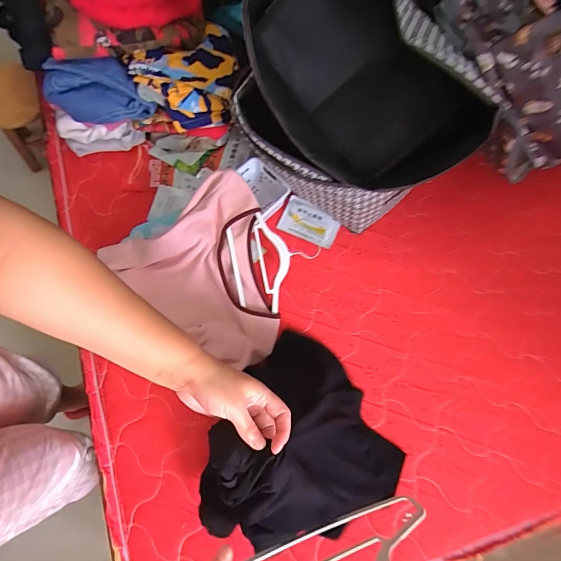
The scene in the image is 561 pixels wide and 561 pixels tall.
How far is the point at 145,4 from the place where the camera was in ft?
2.652

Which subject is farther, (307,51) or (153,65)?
(153,65)

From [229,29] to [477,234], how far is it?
790mm

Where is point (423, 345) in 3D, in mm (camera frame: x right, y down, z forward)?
(310, 141, 823)

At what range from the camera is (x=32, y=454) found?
61.6 centimetres

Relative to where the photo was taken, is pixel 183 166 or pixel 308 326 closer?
pixel 308 326

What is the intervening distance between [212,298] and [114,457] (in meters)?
0.374

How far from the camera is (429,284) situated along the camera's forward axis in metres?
0.860

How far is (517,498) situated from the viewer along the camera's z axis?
72.9cm

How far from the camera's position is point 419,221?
0.904 m

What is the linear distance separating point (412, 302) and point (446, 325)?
84 mm

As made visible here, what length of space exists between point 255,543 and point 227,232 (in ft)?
1.802

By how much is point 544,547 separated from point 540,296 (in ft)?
2.979

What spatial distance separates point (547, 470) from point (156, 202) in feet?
3.318

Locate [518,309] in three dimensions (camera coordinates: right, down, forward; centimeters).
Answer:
(52.0, 6.4, 83.3)

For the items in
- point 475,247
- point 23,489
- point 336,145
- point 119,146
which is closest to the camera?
point 23,489

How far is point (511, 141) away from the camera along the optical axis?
0.665 m

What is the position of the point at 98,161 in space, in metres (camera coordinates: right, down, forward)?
(-0.466, -0.307, 0.977)

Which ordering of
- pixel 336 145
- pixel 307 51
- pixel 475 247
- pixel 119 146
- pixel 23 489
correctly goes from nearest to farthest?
pixel 23 489 → pixel 307 51 → pixel 336 145 → pixel 475 247 → pixel 119 146

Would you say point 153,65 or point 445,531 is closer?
point 445,531

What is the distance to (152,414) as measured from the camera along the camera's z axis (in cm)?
78.8

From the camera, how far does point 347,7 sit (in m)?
0.685

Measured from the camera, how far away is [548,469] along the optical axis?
738mm
